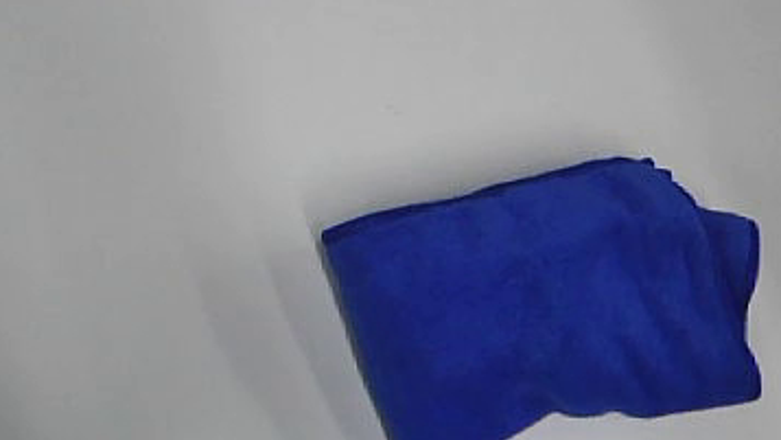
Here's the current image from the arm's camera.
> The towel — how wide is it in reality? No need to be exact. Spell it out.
Ten centimetres.
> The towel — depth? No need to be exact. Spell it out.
Forty-three centimetres.
